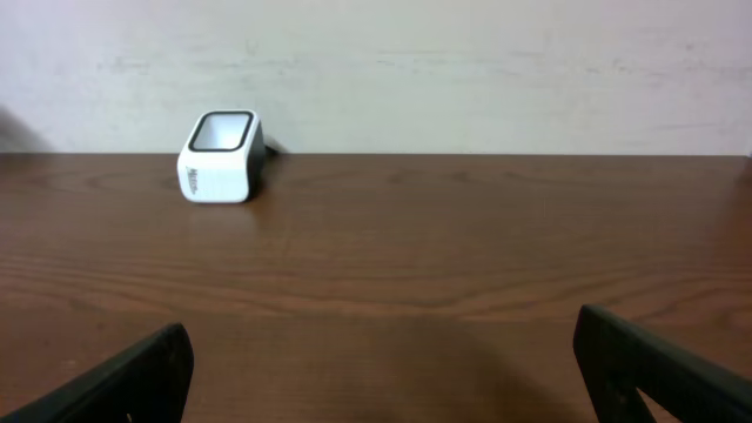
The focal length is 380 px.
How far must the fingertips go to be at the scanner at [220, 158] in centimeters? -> 41.5
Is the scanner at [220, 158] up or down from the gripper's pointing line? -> down
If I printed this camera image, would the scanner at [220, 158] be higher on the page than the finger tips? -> yes
